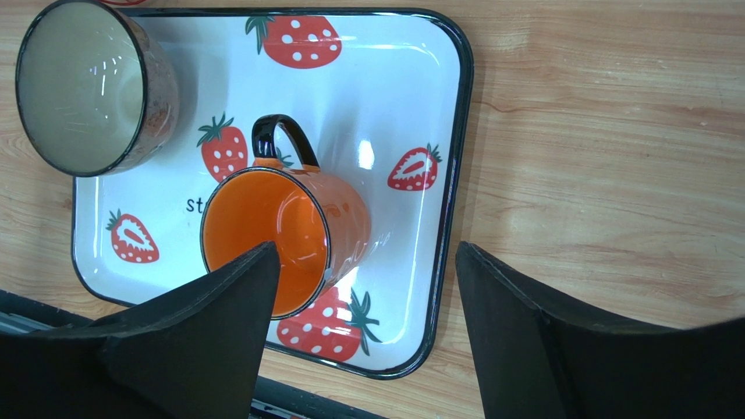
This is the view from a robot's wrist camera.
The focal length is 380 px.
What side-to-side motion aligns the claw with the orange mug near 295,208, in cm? 5.6 centimetres to the left
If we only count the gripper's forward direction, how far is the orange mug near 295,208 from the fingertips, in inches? ~4.1 inches
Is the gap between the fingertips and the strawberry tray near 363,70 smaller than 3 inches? no
